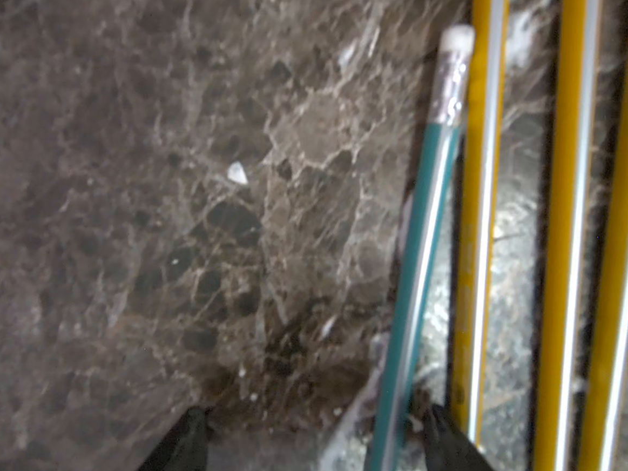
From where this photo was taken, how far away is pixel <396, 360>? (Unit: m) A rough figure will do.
around 0.09 metres
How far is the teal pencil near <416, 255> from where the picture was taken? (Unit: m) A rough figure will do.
around 0.09 metres
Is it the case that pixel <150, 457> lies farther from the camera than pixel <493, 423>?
no
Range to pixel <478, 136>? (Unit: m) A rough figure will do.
around 0.08 metres
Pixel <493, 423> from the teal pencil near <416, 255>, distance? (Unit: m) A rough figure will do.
around 0.05 metres
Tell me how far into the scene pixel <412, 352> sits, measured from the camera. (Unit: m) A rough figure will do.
around 0.09 metres
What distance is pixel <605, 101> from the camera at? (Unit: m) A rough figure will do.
around 0.09 metres
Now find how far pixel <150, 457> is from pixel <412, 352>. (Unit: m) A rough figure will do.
around 0.06 metres
